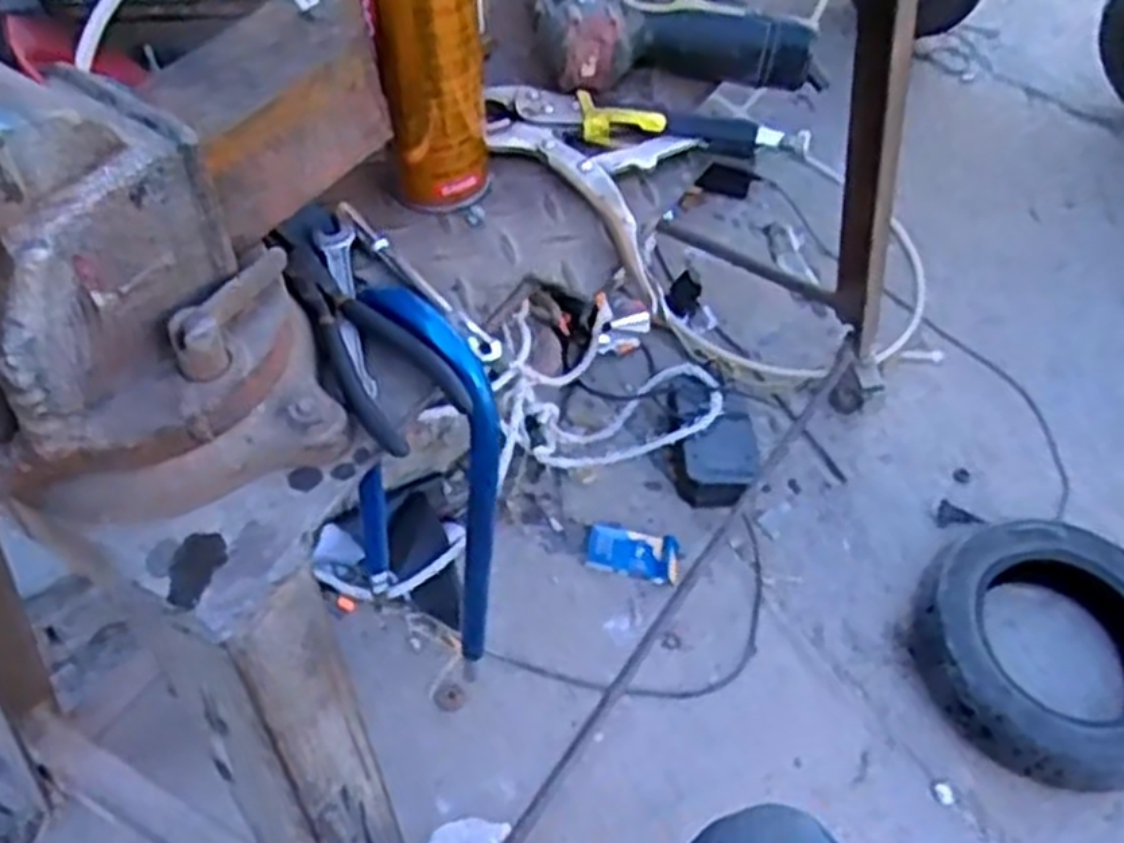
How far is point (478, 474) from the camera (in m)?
0.644
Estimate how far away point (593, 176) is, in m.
0.607
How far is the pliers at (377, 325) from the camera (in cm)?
54.0
